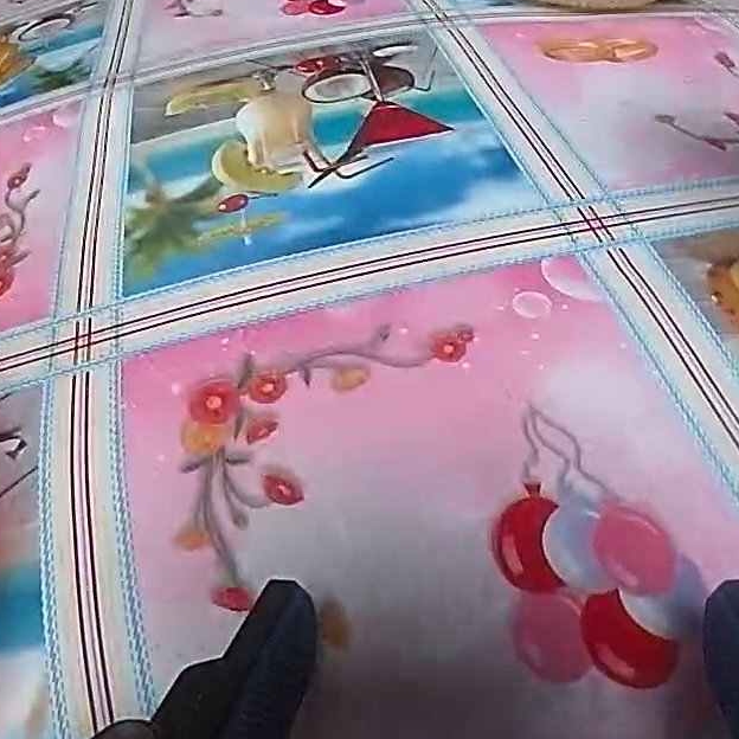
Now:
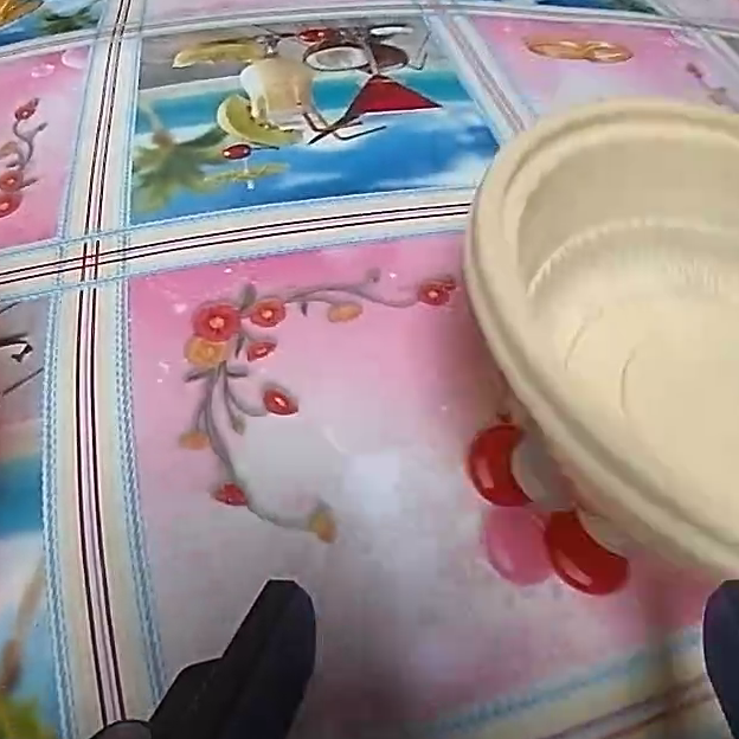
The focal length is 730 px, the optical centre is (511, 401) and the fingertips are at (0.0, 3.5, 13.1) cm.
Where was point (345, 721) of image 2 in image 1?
out of view
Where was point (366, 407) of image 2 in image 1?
[377, 487]
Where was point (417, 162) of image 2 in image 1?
[427, 196]
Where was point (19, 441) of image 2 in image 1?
[17, 546]
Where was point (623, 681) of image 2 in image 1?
out of view
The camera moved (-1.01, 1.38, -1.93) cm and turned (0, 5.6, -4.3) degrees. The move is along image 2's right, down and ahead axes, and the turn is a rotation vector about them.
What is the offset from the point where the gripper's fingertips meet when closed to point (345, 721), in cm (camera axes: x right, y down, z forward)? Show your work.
In image 1: out of view, so can't triangulate
Estimated depth ≈ 11.9 cm
Right of the camera ≈ -3.0 cm
Down from the camera ≈ 5.7 cm
From the fingertips = (right, down, depth) − fingertips = (-3.0, 5.7, 11.9) − (0.0, 3.5, 13.1) = (-3.0, 2.2, -1.2) cm
Would closing now pinch that exact spot? no
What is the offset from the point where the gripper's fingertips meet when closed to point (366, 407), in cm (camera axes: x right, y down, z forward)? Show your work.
In image 1: (377, 487)
Lens distortion: small
Without the rotation = (377, 487) rotated by (0, -5.6, 4.3) degrees = (295, 476)
Disparity in x = 295 − 366 = -71 px
Pixels from centre = 295 − 511 = -216 px
Depth = (focal length × move right − pixels from centre × move ahead) / disparity = (730 × (-1.01) − (-216) × (-1.93)) / (-71) = (-737.3 − 416.88) / (-71) = -1154.18 / (-71) = 16.3 cm
Right of the camera = (x − centre x) × depth / focal length = (366 − 511) × 16.3 / 730 = -3.2 cm
Down from the camera = (y − centre y) × depth / focal length = (407 − 401) × 16.3 / 730 = 0.1 cm
From the fingertips = (right, down, depth) − fingertips = (-3.2, 0.1, 16.3) − (0.0, 3.5, 13.1) = (-3.2, -3.4, 3.2) cm
Would closing now pinch that exact spot? no
